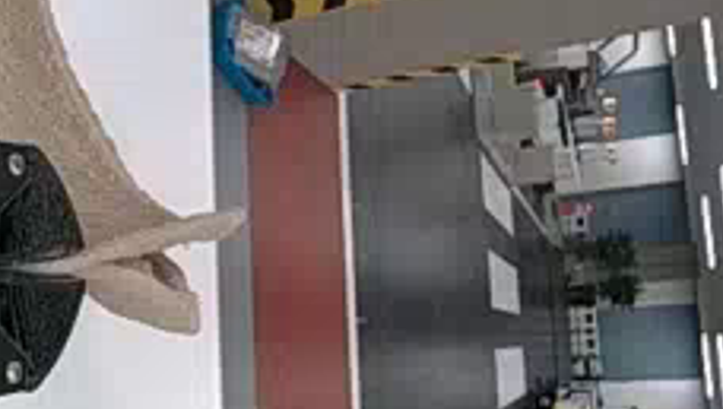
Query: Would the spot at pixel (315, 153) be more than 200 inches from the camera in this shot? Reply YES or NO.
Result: NO.
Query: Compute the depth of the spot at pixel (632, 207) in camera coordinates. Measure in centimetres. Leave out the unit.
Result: 1451.2
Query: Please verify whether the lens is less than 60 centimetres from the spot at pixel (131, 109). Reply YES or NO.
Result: YES.
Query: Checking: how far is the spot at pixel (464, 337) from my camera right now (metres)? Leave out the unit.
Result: 5.297
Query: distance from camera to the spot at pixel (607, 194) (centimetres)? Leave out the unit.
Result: 1466.6
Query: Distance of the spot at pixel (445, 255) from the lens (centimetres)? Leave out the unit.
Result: 495.1
